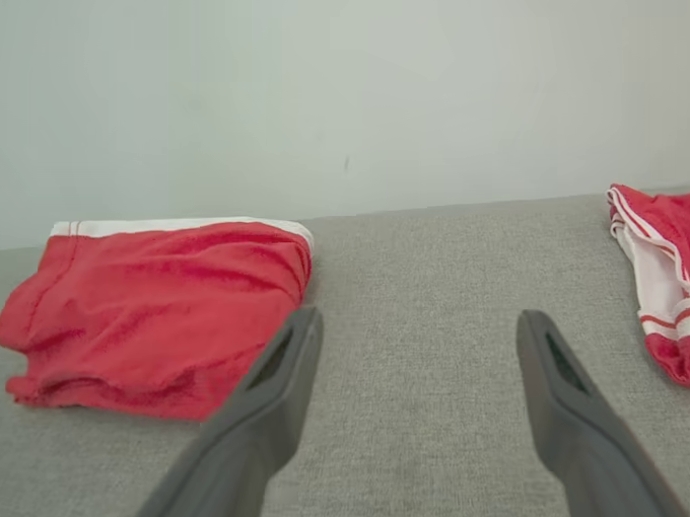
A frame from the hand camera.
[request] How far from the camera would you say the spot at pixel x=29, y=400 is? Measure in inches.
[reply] Approx. 11.2in
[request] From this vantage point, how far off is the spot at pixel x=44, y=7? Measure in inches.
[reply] Approx. 23.2in
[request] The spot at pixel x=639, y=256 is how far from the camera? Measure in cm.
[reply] Approx. 27.4cm
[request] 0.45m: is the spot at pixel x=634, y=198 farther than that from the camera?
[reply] Nope
